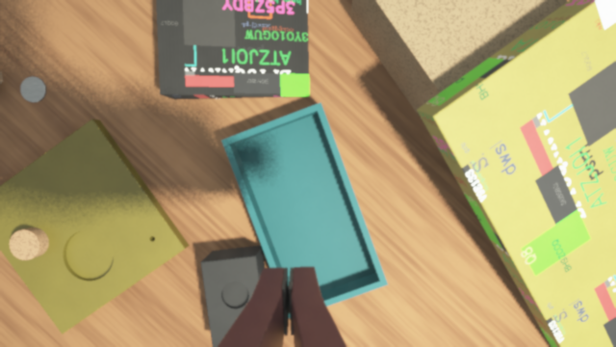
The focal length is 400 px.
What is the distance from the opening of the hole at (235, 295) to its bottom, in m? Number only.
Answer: 0.004
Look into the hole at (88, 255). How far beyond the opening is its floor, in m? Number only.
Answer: 0.004
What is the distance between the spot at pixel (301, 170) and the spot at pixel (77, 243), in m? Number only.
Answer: 0.178
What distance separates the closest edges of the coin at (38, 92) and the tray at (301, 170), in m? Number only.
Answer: 0.143
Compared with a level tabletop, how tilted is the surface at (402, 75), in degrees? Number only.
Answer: 90
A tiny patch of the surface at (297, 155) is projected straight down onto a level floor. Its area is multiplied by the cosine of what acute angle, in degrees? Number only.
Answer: 0
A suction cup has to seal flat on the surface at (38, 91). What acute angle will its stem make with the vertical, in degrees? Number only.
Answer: 0
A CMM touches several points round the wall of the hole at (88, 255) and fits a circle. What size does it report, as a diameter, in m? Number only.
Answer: 0.038
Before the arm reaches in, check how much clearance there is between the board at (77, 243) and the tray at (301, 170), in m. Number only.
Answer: 0.057
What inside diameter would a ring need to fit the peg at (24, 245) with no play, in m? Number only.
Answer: 0.022
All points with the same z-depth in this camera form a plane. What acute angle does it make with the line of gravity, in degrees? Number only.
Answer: 86
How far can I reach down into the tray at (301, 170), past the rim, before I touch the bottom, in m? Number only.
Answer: 0.019
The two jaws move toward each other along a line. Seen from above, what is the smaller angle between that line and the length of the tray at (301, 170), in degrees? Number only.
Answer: 71
